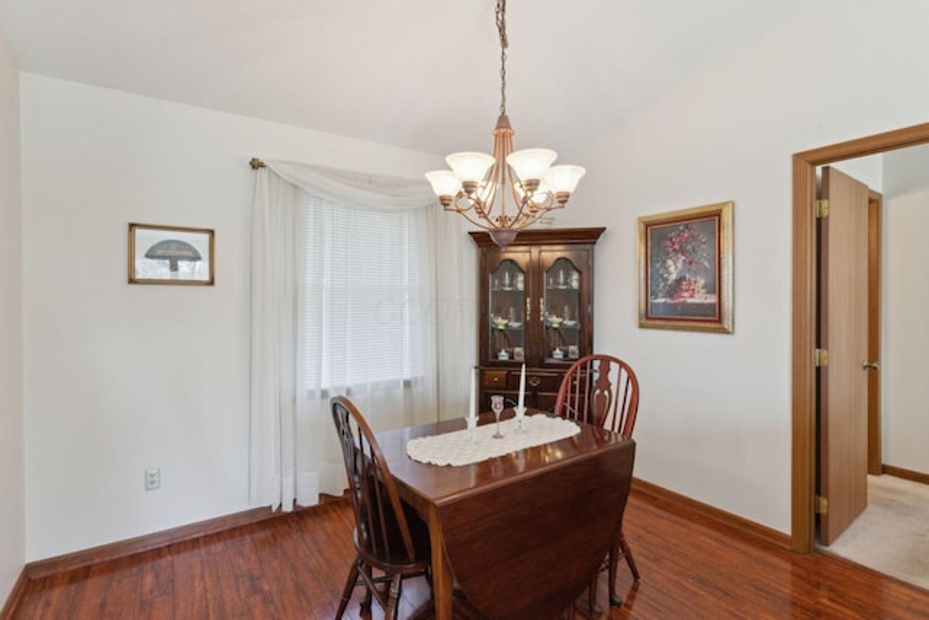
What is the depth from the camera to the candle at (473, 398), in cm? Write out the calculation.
Opposite edges: (472, 367), (472, 429)
Actual size parallel to the image plane ≈ 26.4 cm
Size in the image = 429 - 367 = 62 px
Focal length ≈ 460 px
Depth = focal length · actual size / size in the image = 460 · 26.4 / 62 = 195.9 cm
